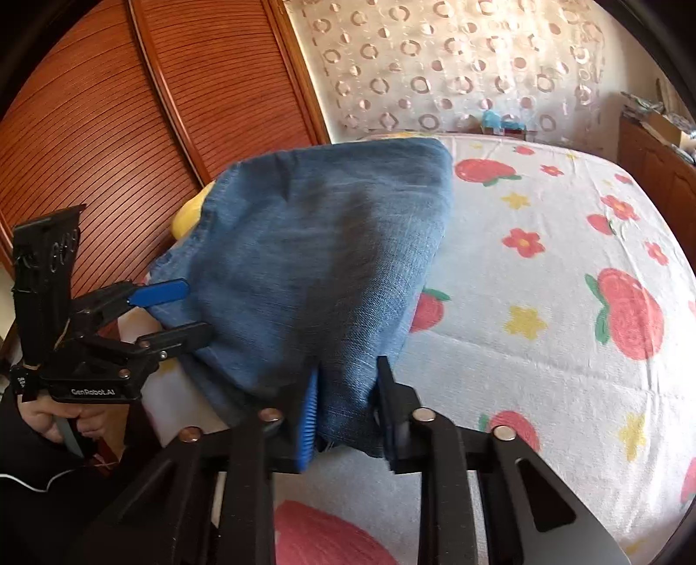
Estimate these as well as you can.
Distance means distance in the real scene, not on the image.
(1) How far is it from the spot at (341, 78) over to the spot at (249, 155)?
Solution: 1351 mm
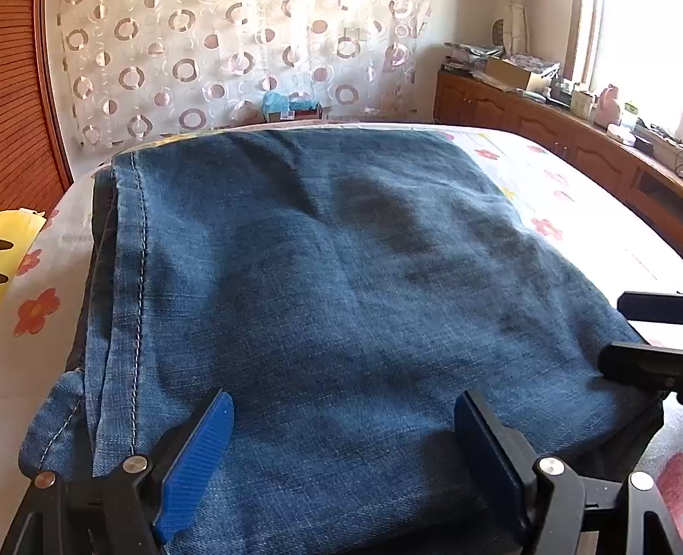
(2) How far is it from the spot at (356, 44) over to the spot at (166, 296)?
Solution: 2076 mm
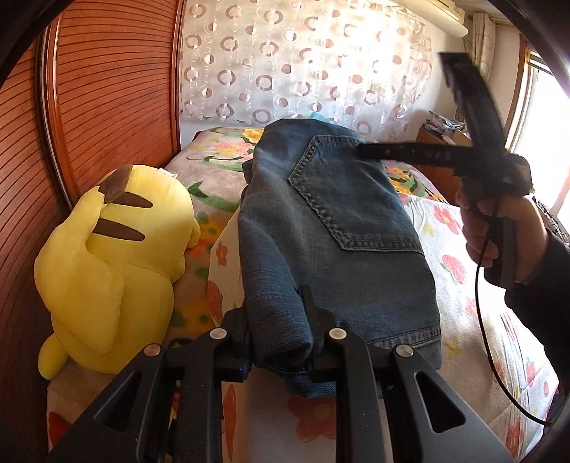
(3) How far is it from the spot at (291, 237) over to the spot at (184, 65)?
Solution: 1932 mm
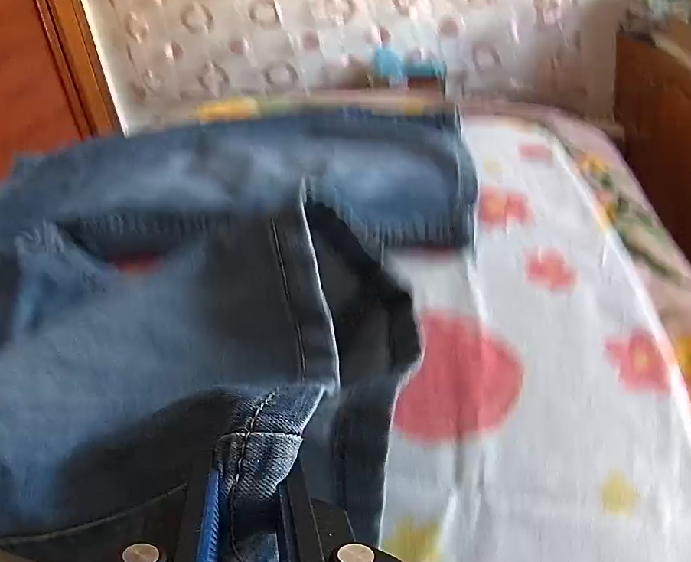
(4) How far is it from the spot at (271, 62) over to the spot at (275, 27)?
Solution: 166 mm
